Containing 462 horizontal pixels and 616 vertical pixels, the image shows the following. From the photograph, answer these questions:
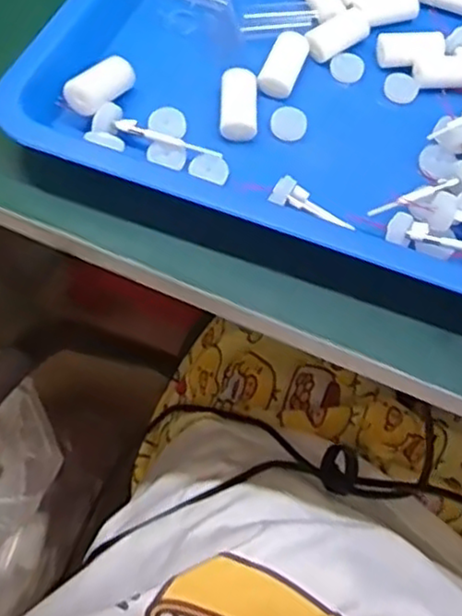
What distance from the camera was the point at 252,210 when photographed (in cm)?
35.2

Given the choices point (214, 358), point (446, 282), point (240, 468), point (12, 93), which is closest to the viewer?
point (446, 282)

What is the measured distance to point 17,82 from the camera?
1.198ft

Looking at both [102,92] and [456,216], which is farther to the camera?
[102,92]

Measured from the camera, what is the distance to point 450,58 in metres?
0.394

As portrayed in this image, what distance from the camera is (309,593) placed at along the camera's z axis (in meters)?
0.417

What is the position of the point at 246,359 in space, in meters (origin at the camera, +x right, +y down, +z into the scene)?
(0.014, 0.040, 0.582)

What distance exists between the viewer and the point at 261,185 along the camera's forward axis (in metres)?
0.364

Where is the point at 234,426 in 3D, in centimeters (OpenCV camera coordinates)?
(0.5, 8.9, 55.2)

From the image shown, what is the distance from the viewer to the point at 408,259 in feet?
1.103

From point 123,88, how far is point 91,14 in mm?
54

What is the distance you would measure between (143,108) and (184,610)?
0.931ft

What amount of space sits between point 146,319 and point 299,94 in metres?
0.736

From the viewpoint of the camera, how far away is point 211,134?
15.23 inches

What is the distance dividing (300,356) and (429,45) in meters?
0.278

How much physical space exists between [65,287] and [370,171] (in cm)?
79.2

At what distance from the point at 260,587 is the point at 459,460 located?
0.208 metres

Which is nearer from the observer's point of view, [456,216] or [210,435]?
[456,216]

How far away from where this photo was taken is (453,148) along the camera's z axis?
0.366 metres

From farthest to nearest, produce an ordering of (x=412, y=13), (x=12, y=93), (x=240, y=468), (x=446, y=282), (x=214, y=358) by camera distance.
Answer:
(x=214, y=358) → (x=240, y=468) → (x=412, y=13) → (x=12, y=93) → (x=446, y=282)

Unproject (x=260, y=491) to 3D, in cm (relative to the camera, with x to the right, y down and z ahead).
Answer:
(2.2, 12.3, 49.3)

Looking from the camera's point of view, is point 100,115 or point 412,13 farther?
point 412,13

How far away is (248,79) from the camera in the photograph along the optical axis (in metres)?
0.382
